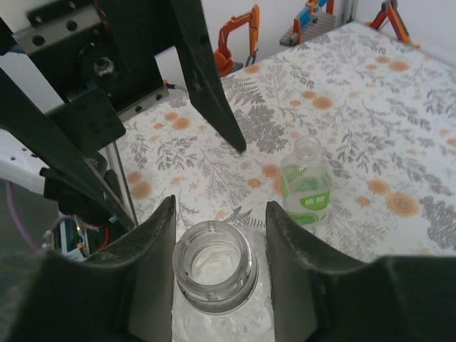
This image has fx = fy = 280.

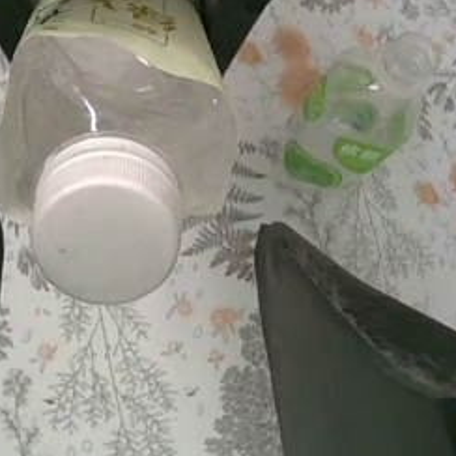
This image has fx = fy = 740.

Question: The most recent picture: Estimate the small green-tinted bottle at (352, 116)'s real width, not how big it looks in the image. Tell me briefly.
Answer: The breadth of the small green-tinted bottle at (352, 116) is about 6.5 centimeters.

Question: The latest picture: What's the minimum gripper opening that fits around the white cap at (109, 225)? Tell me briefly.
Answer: The white cap at (109, 225) is roughly 3.0 centimeters across.

